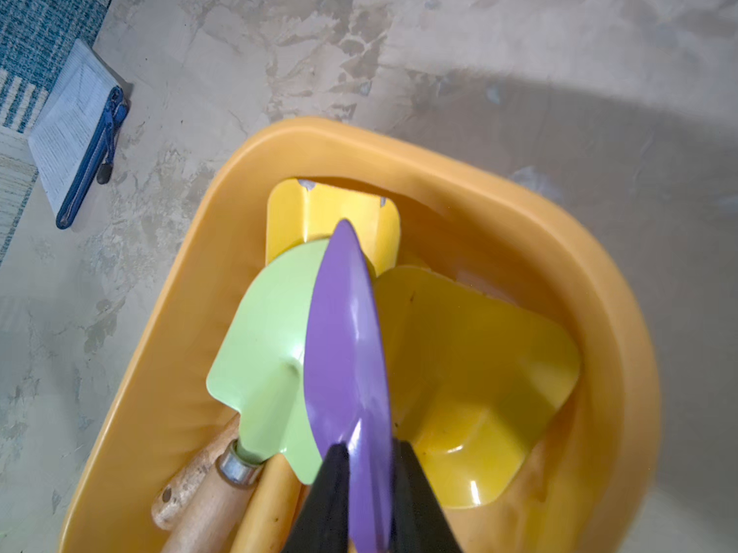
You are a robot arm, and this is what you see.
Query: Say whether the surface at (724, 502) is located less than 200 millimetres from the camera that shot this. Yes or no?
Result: Yes.
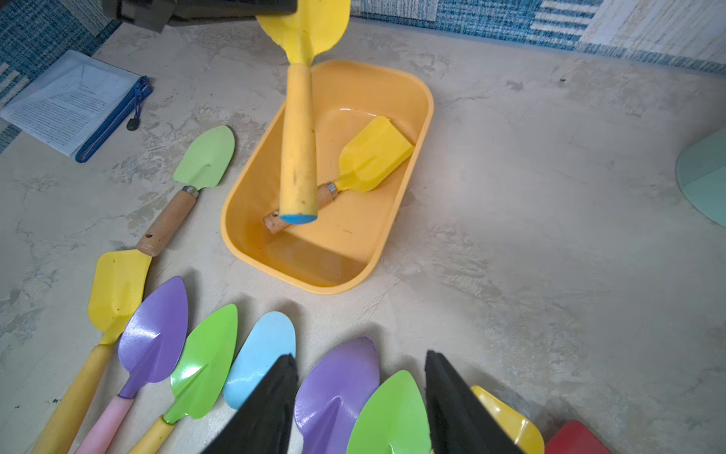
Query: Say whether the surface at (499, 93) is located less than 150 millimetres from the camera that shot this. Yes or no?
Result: No.
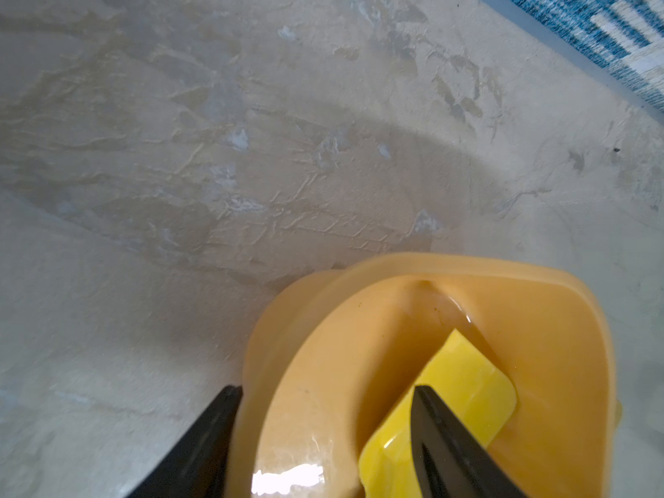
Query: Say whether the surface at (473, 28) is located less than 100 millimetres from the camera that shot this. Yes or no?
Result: No.
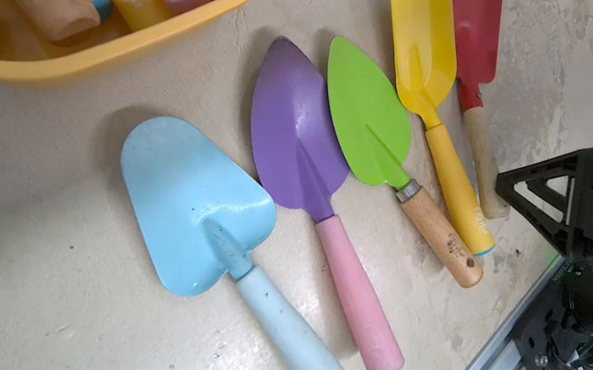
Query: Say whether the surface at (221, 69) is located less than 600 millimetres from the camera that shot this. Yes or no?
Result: Yes.
